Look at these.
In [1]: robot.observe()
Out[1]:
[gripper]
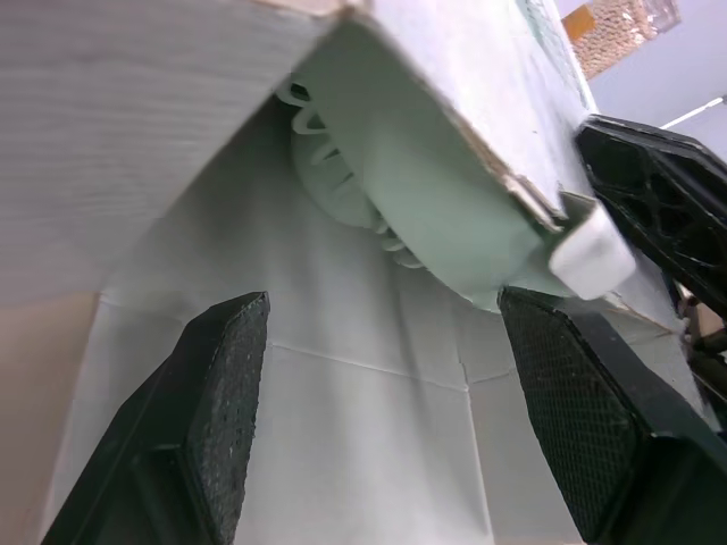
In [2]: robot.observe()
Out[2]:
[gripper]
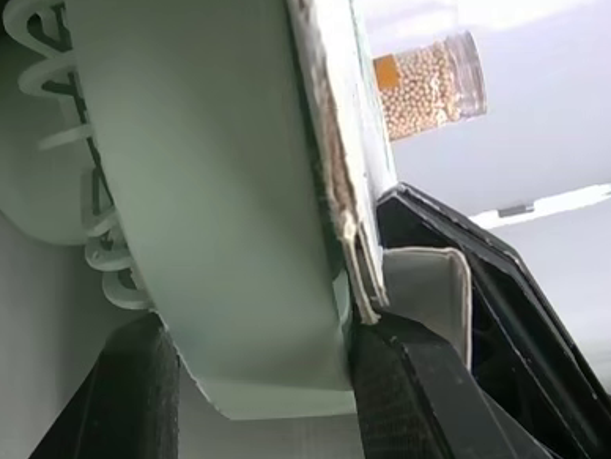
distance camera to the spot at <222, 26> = 6.5 cm
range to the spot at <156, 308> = 8.4 cm
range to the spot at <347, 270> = 7.9 cm
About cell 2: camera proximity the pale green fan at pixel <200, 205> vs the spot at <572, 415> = the pale green fan at pixel <200, 205>
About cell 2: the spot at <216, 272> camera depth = 7.6 cm
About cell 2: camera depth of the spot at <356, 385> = 9.0 cm
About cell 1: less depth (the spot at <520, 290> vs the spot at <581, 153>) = the spot at <520, 290>
